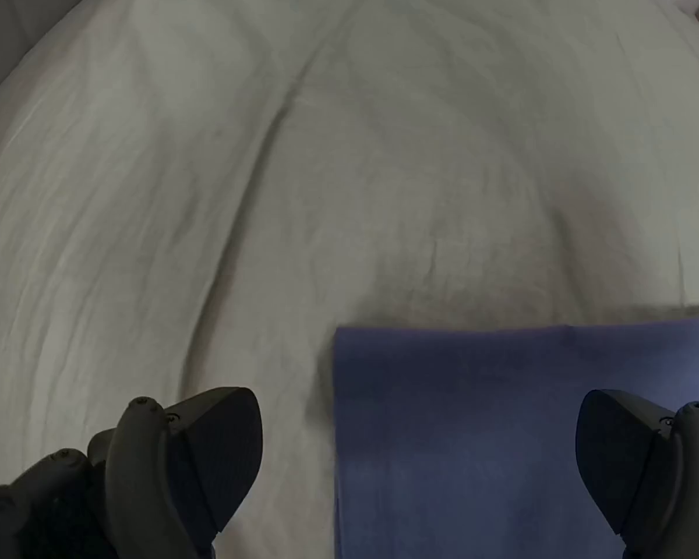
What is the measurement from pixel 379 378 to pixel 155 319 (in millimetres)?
107

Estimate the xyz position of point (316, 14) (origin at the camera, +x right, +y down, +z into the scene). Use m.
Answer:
(-0.039, -0.212, 0.213)

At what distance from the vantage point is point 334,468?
0.122 m

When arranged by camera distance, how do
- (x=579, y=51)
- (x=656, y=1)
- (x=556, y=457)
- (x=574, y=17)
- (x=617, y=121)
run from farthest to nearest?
1. (x=656, y=1)
2. (x=574, y=17)
3. (x=579, y=51)
4. (x=617, y=121)
5. (x=556, y=457)

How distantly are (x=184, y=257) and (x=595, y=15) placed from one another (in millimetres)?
494

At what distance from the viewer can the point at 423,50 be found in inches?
7.65

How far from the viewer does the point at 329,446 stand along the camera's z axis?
0.125 metres

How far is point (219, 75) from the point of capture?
191 mm

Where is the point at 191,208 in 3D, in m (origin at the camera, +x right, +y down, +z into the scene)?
(-0.083, -0.034, 0.160)

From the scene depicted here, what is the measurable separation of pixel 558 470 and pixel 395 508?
72 mm

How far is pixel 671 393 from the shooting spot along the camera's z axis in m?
0.113

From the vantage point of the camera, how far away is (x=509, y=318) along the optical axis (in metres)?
0.136

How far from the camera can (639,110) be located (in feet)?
0.585

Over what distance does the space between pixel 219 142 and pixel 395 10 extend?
188 mm

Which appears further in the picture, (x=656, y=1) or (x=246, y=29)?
(x=656, y=1)

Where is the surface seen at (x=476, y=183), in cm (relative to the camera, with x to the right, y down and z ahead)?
(6.5, -5.0, 15.8)

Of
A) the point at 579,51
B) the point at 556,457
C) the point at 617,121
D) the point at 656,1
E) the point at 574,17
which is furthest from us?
the point at 656,1

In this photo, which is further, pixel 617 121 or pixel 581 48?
pixel 581 48

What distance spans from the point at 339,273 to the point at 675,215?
230mm

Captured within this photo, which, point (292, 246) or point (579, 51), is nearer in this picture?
point (292, 246)

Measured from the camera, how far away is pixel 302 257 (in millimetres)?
149

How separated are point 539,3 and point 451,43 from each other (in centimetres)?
18.2

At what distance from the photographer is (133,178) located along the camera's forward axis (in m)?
0.168
